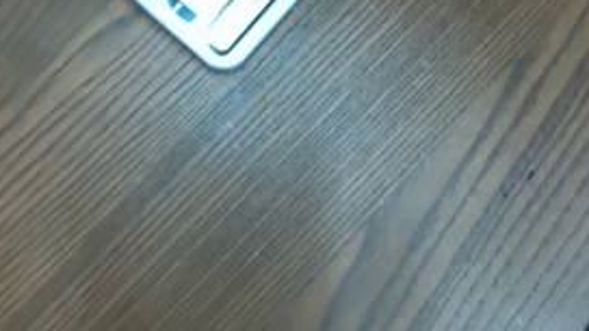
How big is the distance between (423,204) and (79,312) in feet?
0.55

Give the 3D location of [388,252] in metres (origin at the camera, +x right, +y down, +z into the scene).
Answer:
(0.043, 0.040, 0.336)

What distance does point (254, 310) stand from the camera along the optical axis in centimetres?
33.3

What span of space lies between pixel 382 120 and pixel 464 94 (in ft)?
0.14

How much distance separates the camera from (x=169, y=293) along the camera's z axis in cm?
33.1

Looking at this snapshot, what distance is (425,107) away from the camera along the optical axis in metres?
0.34

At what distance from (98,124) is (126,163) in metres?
0.02

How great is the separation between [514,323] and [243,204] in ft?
0.45

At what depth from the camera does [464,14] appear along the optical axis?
0.34 m

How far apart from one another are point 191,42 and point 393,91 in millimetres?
98

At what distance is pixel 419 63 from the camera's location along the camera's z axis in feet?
1.11

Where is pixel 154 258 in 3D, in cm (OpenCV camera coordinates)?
(-6.6, 4.3, 33.1)

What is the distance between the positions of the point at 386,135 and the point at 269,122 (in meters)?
0.06

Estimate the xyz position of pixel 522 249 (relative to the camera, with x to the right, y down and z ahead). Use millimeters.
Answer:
(105, 38, 338)

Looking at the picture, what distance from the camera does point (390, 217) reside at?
33.6cm

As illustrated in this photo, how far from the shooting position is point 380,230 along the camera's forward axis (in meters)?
0.34

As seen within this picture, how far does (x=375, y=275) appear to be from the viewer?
1.100ft

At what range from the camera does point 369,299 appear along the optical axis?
1.099ft
